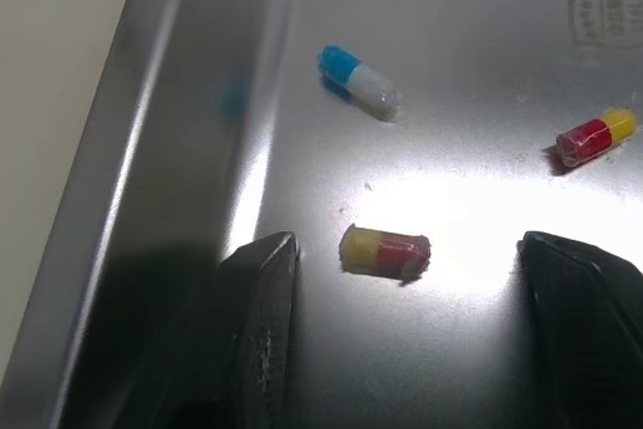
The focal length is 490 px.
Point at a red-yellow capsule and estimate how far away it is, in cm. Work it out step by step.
Location: (587, 141)
Opposite edges: (559, 155), (634, 117)
Size in the image = √((634 - 559)² + (155 - 117)²) = 84 px
Actual size ≈ 1.9 cm
Depth = focal length · actual size / size in the image = 490 · 1.9 / 84 = 11.1 cm
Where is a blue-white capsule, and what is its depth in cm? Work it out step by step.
Location: (341, 69)
Opposite edges: (322, 50), (395, 110)
Size in the image = √((395 - 322)² + (110 - 50)²) = 94 px
Actual size ≈ 2.3 cm
Depth = focal length · actual size / size in the image = 490 · 2.3 / 94 = 12.0 cm
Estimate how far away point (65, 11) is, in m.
0.14
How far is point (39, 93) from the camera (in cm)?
13.1
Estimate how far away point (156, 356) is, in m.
0.07
